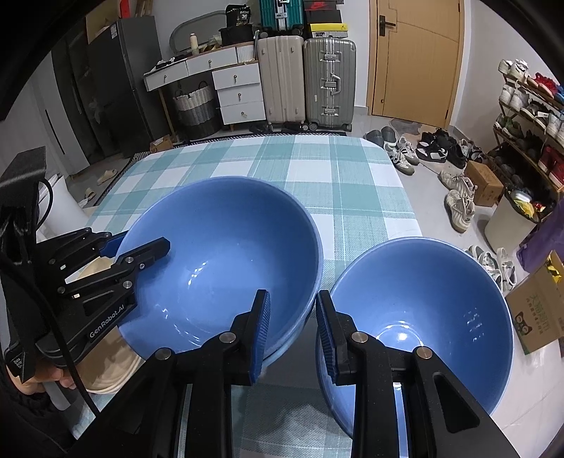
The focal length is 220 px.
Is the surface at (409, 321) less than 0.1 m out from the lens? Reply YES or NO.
NO.
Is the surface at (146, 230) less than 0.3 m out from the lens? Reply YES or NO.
YES.
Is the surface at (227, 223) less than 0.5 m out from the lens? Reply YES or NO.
YES.
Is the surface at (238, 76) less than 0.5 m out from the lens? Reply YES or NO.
NO.
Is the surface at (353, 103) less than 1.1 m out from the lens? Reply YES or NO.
NO.
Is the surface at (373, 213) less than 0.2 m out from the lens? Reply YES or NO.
NO.
